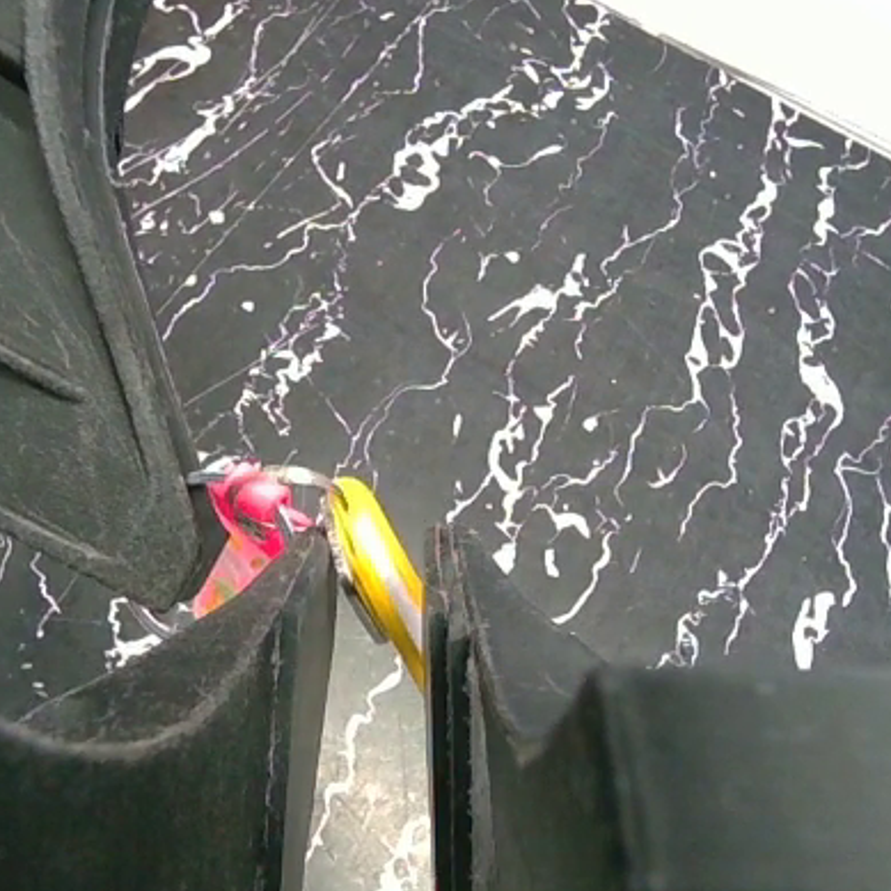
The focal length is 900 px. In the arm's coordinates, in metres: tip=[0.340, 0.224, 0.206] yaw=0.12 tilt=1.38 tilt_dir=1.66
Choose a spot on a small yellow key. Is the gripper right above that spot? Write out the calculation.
Small yellow key: pixel (383, 589)
Going straight down, the gripper lands at: (378, 540)
Error right in the image: about 0.001 m
Error up in the image: about -0.009 m
Image right, in the arm's axes = (cos(yaw), sin(yaw)) = (cos(0.12), sin(0.12)) = (0.993, 0.120)
Image up, in the arm's axes = (-sin(yaw), cos(yaw)) = (-0.120, 0.993)
Move = error right * image right + error up * image up = 0.001 * (0.993, 0.120) + (-0.009) * (-0.120, 0.993) = (0.002, -0.009) m
Target = tip + move = (0.340, 0.224) + (0.002, -0.009) = (0.342, 0.215) m
Distance to move = sqrt(0.002^2 + (-0.009)^2) = 0.009 m
Lined up (within 0.02 m)? 0.009 < 0.02, so yes
